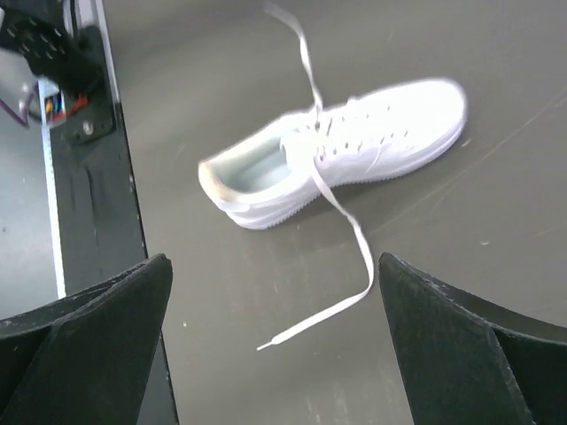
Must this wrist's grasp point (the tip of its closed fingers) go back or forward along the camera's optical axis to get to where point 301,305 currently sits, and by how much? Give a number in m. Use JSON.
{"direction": "forward", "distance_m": 0.231}

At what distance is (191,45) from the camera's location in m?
0.492

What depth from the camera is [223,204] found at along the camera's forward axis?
0.321 meters

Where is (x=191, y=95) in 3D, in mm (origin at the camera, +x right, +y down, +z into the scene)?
(-125, -165, 473)

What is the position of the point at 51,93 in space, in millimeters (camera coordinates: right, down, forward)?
(-353, -186, 522)

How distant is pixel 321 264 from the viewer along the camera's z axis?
385mm

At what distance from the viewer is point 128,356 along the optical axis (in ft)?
0.348

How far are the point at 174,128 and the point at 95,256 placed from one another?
7.71 inches

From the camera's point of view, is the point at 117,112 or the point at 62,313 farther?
the point at 117,112

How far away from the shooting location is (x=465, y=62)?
0.401m

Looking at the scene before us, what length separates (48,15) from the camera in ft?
1.299

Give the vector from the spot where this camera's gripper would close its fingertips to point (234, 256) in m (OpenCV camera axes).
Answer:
(-0.054, 0.028, 0.259)

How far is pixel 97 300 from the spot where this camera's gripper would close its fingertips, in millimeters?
73

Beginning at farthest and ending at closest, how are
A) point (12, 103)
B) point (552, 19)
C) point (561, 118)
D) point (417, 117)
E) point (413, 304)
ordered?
point (12, 103), point (552, 19), point (561, 118), point (417, 117), point (413, 304)

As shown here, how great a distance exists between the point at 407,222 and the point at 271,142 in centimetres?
17.0

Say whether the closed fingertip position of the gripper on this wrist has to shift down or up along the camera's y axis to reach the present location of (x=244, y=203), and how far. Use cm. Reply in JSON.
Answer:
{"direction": "up", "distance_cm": 3.2}

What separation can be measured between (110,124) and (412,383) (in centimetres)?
49.8

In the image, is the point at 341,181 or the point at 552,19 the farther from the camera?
the point at 552,19

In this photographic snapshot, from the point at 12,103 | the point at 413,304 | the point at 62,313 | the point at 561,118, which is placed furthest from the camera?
the point at 12,103

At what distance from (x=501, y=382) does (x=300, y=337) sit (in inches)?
12.62

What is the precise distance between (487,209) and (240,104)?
31.8cm

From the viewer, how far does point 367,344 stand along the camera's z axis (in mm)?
356

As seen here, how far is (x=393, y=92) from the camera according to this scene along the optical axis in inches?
13.93

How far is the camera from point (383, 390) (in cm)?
34.4

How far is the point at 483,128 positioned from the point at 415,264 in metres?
0.170

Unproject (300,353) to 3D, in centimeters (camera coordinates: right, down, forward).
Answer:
(1.8, 14.7, 36.8)

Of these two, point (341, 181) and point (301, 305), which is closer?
point (341, 181)
